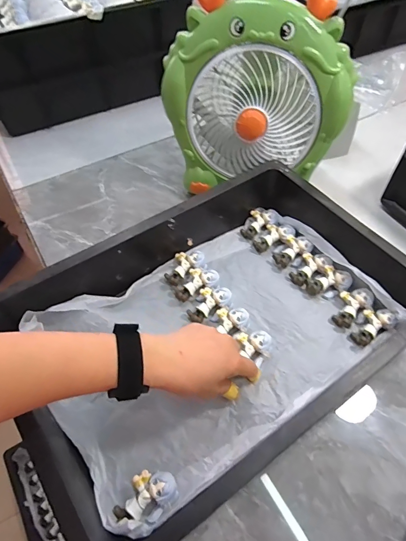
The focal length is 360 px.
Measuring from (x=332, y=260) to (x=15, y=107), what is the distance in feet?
2.220

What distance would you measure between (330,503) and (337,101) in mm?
479

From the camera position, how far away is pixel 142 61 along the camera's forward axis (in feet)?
2.457

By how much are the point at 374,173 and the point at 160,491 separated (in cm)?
61.8

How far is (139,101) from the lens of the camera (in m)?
0.806

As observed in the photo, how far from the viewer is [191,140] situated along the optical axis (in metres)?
0.549

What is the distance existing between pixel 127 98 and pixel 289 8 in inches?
17.74

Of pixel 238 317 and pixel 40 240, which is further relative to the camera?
pixel 40 240

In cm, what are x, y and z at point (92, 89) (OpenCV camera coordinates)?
(-22.0, -35.8, 75.7)

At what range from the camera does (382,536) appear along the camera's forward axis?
32.6cm

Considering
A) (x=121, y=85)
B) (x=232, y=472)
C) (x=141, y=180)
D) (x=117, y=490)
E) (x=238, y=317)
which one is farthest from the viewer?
(x=121, y=85)

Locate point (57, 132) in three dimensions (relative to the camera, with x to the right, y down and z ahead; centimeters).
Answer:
(-30.6, -28.6, 79.0)

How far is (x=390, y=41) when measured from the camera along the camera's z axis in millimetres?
917

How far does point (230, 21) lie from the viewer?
1.456ft

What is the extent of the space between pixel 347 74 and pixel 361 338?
12.97 inches

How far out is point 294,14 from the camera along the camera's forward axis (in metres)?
0.431

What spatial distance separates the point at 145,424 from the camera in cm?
39.5

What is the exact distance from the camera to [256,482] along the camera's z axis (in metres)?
0.356

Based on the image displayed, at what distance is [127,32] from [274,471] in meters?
0.756

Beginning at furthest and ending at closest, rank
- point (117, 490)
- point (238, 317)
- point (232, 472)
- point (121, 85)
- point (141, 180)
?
point (121, 85)
point (141, 180)
point (238, 317)
point (117, 490)
point (232, 472)

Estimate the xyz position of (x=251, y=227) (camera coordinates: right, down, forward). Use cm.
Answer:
(7.4, -6.3, 54.8)

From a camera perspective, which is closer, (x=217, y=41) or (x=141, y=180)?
(x=217, y=41)

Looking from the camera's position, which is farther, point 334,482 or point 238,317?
point 238,317
